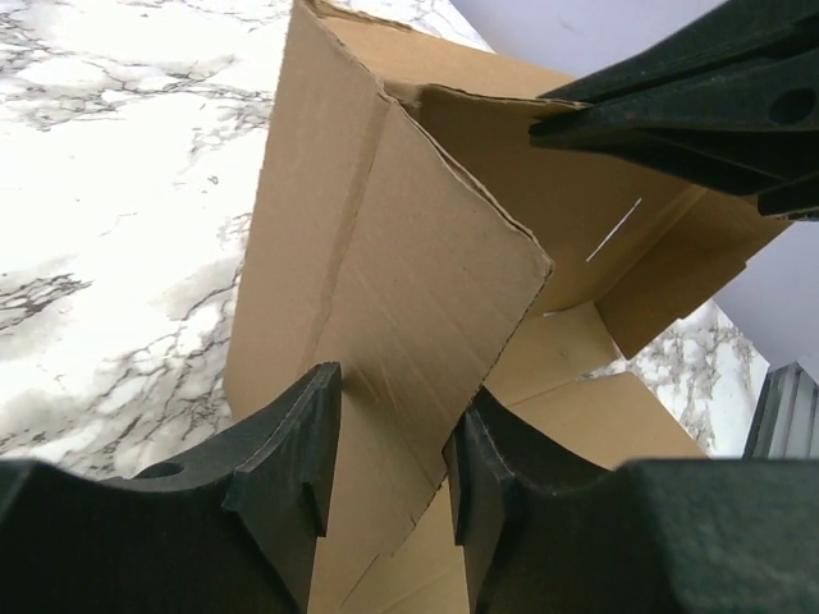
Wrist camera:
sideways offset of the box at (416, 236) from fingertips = 7 millimeters right
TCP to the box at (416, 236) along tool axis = 6 millimeters
